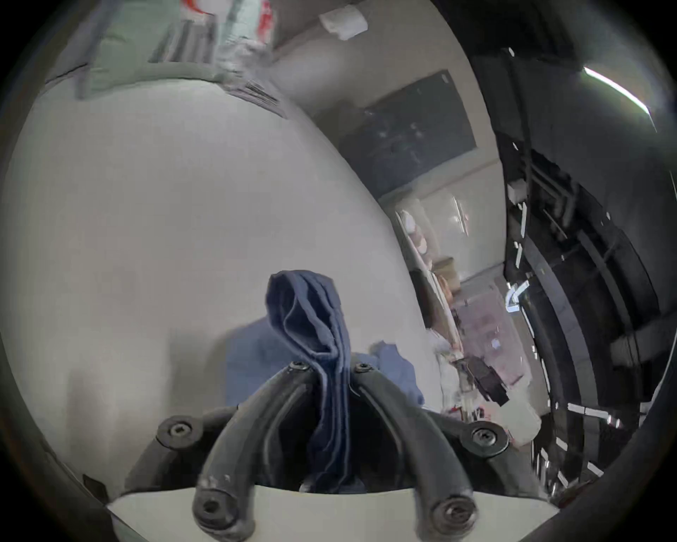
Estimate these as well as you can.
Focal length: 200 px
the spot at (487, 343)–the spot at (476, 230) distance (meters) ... 4.27
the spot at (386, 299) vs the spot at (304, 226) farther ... spot at (386, 299)
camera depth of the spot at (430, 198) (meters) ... 3.18
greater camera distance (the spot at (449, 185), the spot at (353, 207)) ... spot at (449, 185)
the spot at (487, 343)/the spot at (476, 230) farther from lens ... spot at (487, 343)
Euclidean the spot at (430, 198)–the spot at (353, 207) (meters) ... 3.01
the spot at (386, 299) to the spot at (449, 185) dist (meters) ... 3.31
